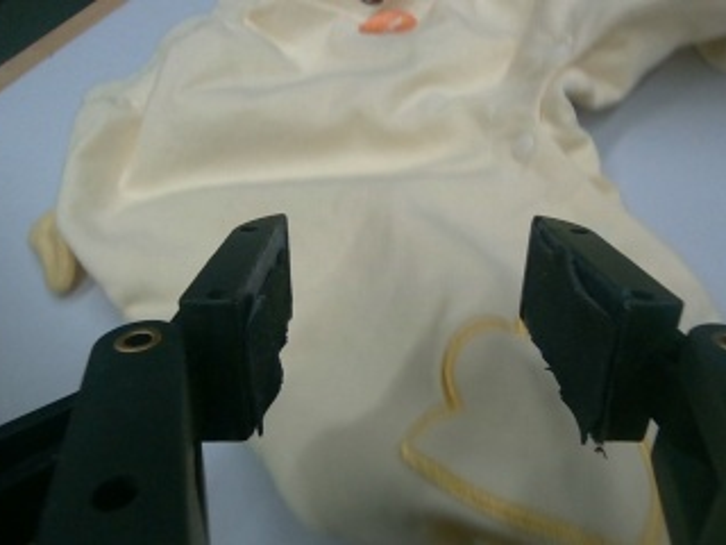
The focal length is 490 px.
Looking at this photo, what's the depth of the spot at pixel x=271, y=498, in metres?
0.150 m
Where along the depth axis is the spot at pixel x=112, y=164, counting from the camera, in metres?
0.241 m
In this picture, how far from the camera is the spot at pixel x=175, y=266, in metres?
0.205 m
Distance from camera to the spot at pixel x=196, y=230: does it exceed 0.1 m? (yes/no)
Yes
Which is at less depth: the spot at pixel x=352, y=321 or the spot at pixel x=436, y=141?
The spot at pixel x=352, y=321
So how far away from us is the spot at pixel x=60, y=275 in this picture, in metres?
0.228 m
